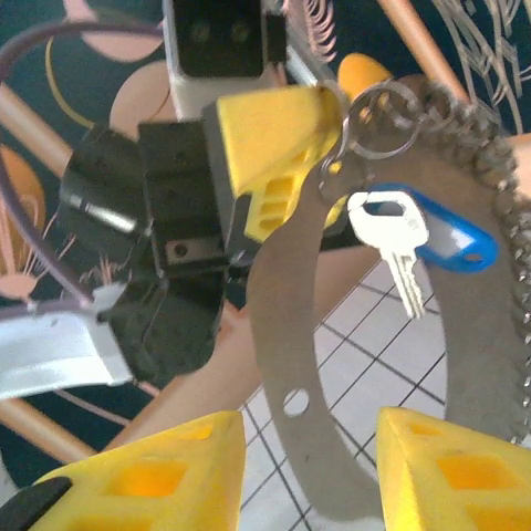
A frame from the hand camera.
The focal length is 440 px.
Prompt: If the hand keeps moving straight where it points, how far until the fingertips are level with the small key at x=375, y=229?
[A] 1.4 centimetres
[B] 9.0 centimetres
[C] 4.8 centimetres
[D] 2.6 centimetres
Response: B

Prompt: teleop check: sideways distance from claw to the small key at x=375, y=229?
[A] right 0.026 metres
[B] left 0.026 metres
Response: A

